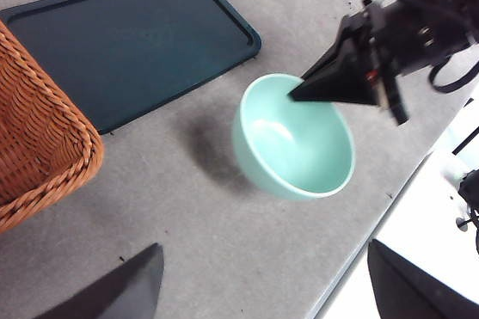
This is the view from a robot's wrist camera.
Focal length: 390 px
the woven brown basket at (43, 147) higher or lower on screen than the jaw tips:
higher
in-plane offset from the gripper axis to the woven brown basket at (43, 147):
18.6 cm to the left, 3.4 cm down
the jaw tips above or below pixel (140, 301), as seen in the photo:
above
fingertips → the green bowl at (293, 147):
30.1 cm
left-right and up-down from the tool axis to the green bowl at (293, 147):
2.8 cm to the right, 6.5 cm down
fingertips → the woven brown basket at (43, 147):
27.7 cm
